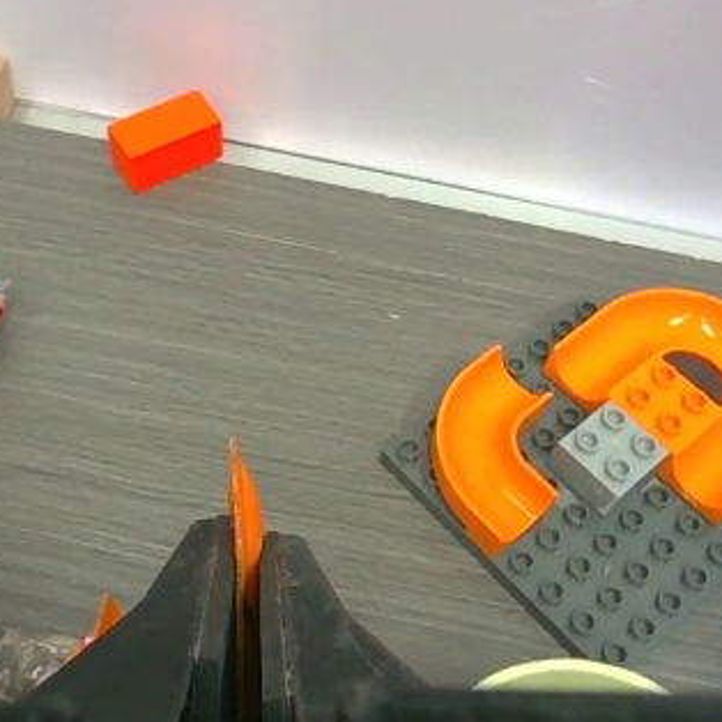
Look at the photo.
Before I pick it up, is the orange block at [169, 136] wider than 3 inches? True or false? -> False
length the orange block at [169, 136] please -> Approximately 2.2 inches
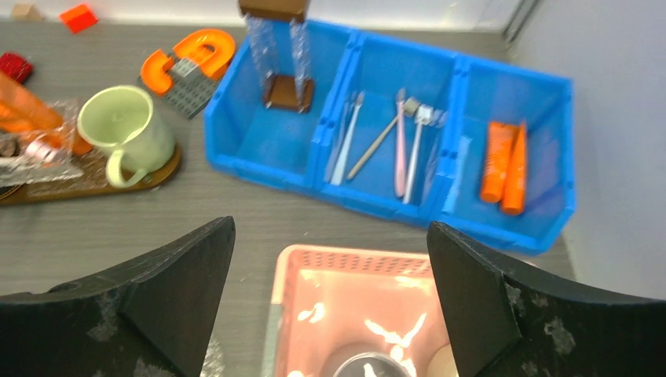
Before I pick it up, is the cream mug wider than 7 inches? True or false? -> False
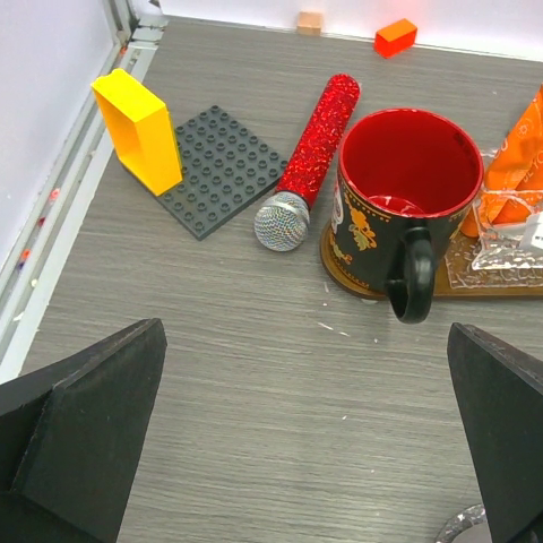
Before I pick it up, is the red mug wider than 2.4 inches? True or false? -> True
